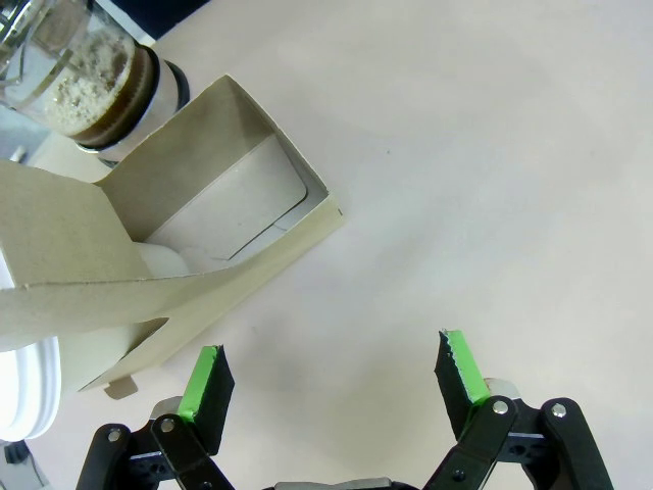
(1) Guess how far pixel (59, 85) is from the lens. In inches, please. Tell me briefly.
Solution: Roughly 6.0 in from the viewpoint.
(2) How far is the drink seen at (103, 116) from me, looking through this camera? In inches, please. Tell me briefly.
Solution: Somewhere near 7.6 in.
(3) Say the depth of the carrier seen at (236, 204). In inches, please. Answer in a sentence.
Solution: I'd estimate 10.2 in.
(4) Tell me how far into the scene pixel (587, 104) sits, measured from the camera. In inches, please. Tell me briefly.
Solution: 8.9 in or so.
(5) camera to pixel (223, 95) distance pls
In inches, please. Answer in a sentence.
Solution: It's roughly 7.1 in from the lens.
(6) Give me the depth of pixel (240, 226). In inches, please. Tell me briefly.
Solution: About 10.1 in.
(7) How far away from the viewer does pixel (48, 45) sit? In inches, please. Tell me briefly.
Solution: Approximately 5.1 in.
